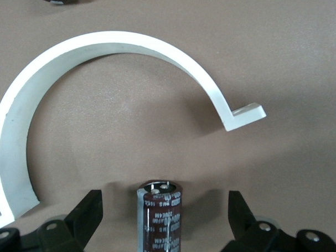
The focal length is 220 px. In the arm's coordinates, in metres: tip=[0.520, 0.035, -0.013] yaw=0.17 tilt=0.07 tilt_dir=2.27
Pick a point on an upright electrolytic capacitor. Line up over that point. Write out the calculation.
Upright electrolytic capacitor: at (160, 216)
Where the gripper would land: (165, 202)
Offset right in the image ≈ 0.001 m
Offset up in the image ≈ 0.006 m, after correcting for the viewing angle (in raw pixels, the point is below the landing spot)
Image right, in the arm's axes = (cos(yaw), sin(yaw)) = (cos(0.17), sin(0.17)) = (0.986, 0.169)
Image up, in the arm's axes = (-sin(yaw), cos(yaw)) = (-0.169, 0.986)
Move = offset right * image right + offset up * image up = 0.001 * (0.986, 0.169) + 0.006 * (-0.169, 0.986) = (0.000, 0.006) m
Goal = tip + move = (0.520, 0.035) + (0.000, 0.006) = (0.520, 0.041) m
Length of the move = sqrt(0.000^2 + 0.006^2) = 0.006 m
Lined up before the move (within 0.02 m)? 0.006 < 0.02, so yes
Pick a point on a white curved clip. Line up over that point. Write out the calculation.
White curved clip: at (111, 47)
Where the gripper would land: (165, 202)
Offset right in the image ≈ -0.031 m
Offset up in the image ≈ 0.112 m
Image right, in the arm's axes = (cos(yaw), sin(yaw)) = (cos(0.17), sin(0.17)) = (0.986, 0.169)
Image up, in the arm's axes = (-sin(yaw), cos(yaw)) = (-0.169, 0.986)
Move = offset right * image right + offset up * image up = -0.031 * (0.986, 0.169) + 0.112 * (-0.169, 0.986) = (-0.049, 0.105) m
Goal = tip + move = (0.520, 0.035) + (-0.049, 0.105) = (0.471, 0.140) m
Length of the move = sqrt((-0.049)^2 + 0.105^2) = 0.116 m
Lined up before the move (within 0.02 m)? 0.116 >= 0.02, so no
